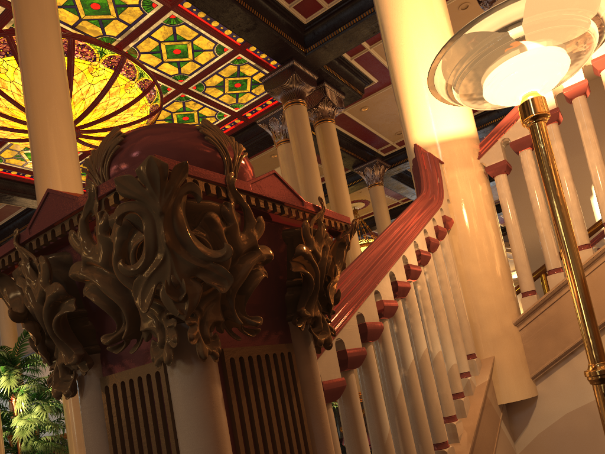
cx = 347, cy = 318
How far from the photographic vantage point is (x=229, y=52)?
24.8 ft

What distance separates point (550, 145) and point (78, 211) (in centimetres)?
135

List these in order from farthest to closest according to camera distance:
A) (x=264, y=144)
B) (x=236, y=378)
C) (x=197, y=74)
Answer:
(x=264, y=144) → (x=197, y=74) → (x=236, y=378)

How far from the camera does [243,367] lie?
31.7 inches

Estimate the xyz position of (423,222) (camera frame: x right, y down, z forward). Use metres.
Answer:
(0.30, -0.37, 1.97)

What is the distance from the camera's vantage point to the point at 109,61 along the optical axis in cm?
697

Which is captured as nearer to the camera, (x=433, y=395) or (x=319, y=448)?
(x=319, y=448)

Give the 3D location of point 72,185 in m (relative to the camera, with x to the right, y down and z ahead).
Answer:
(-2.22, -1.08, 4.18)

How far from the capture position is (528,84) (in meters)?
1.55

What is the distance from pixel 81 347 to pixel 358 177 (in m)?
12.6

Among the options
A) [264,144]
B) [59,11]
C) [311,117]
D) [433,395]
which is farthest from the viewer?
[264,144]

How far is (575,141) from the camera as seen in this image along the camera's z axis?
36.7ft

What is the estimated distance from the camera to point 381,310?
151 centimetres

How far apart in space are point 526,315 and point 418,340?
0.76 metres

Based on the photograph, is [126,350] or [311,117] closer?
[126,350]

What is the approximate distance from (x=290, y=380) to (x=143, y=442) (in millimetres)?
252

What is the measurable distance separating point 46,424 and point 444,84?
13.2 ft

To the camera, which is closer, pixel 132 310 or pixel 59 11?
pixel 132 310

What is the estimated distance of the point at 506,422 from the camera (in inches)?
91.1

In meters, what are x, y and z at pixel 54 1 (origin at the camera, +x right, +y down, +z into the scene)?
(-2.55, -2.76, 4.47)

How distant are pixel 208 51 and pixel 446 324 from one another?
713 centimetres

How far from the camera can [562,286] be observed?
2.19 m

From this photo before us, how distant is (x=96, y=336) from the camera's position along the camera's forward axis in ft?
2.71
